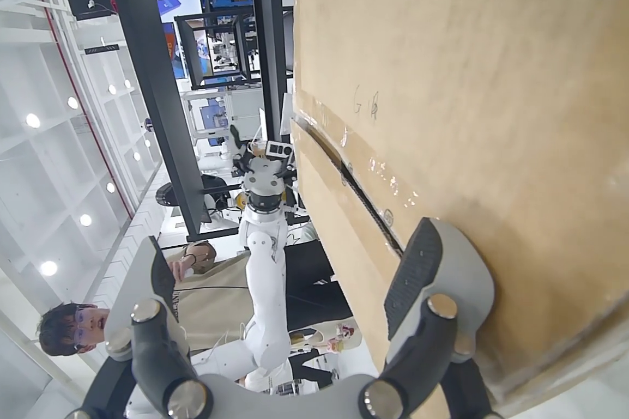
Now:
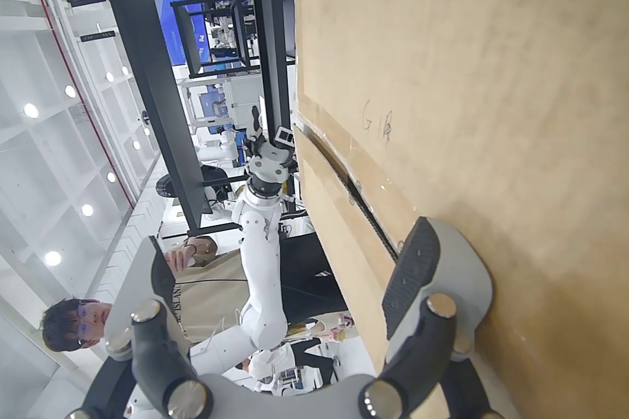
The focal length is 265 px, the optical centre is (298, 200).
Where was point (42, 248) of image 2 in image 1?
[38, 258]
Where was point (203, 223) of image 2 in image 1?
[202, 230]
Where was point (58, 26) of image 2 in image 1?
[62, 39]
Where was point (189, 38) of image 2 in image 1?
[192, 51]
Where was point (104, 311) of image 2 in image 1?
[102, 317]
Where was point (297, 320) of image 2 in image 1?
[295, 329]
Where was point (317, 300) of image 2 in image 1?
[315, 307]
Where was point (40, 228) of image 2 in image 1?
[37, 238]
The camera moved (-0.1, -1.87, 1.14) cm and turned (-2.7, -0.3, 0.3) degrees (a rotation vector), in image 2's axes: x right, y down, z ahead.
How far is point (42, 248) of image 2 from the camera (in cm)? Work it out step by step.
In image 1: (38, 258)
Lens distortion: too large to triangulate
Estimated depth ≈ 365.5 cm
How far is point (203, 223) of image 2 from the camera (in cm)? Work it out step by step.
In image 1: (202, 230)
Lens distortion: small
Corrected for the turn = (202, 230) rotated by (2.7, 0.3, -0.3) degrees = (204, 218)
Disparity in y = 218 − 223 = -5 px, too small to triangulate
Estimated depth ≈ 90.8 cm
